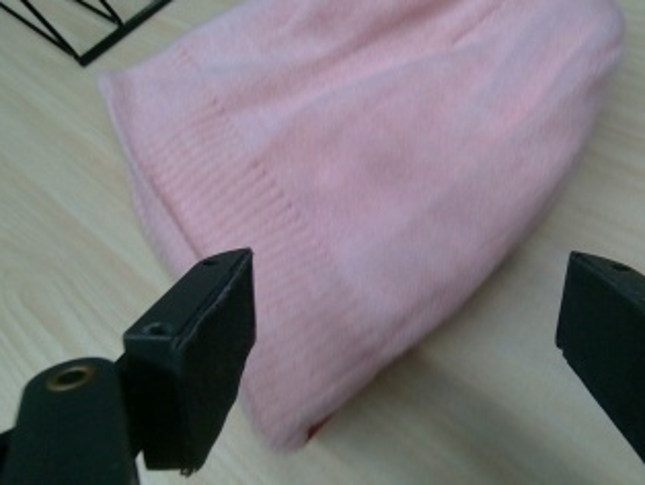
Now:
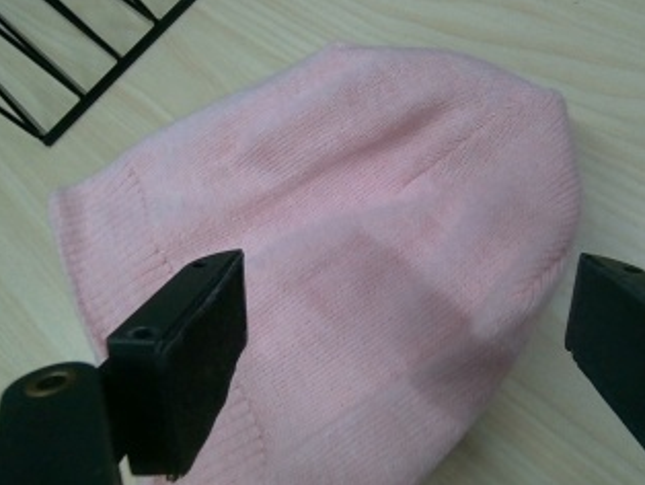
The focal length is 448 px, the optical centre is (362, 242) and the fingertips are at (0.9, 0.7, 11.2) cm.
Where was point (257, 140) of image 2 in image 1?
[318, 5]
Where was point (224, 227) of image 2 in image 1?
[282, 83]
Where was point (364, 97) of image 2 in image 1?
out of view
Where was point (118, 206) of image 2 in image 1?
[170, 78]
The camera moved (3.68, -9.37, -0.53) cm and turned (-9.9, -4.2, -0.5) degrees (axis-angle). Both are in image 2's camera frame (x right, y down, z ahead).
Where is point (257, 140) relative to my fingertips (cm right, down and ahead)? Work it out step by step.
Same point in image 1: (318, 5)
Lens distortion: small
Corrected for the turn = (318, 5) rotated by (9.9, 4.2, 0.5) degrees = (350, -104)
Disparity in y = -104 − 140 = -244 px
Pixels from centre = -104 − 242 = -346 px
Depth = (focal length × move down − pixels from centre × move ahead) / disparity = (448 × (-9.37) − (-346) × (-0.53)) / (-244) = (-4197.76 − 183.38) / (-244) = -4381.14 / (-244) = 18.0 cm
Right of the camera = (x − centre x) × depth / focal length = (257 − 362) × 18.0 / 448 = -4.2 cm
Down from the camera = (y − centre y) × depth / focal length = (140 − 242) × 18.0 / 448 = -4.1 cm
Offset = (right, down, depth) − fingertips = (-4.2, -4.1, 18.0) − (0.9, 0.7, 11.2) = (-5.1, -4.8, 6.8) cm
Between the fingers? no
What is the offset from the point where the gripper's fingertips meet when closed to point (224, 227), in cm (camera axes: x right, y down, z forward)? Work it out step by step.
Same point in image 1: (282, 83)
Lens distortion: small
Corrected for the turn = (282, 83) rotated by (9.9, 4.2, 0.5) degrees = (312, -9)
Disparity in y = -9 − 227 = -236 px
Pixels from centre = -9 − 242 = -251 px
Depth = (focal length × move down − pixels from centre × move ahead) / disparity = (448 × (-9.37) − (-251) × (-0.53)) / (-236) = (-4197.76 − 133.03) / (-236) = -4330.79 / (-236) = 18.4 cm
Right of the camera = (x − centre x) × depth / focal length = (224 − 362) × 18.4 / 448 = -5.7 cm
Down from the camera = (y − centre y) × depth / focal length = (227 − 242) × 18.4 / 448 = -0.6 cm
Offset = (right, down, depth) − fingertips = (-5.7, -0.6, 18.4) − (0.9, 0.7, 11.2) = (-6.6, -1.3, 7.2) cm
Between the fingers? no
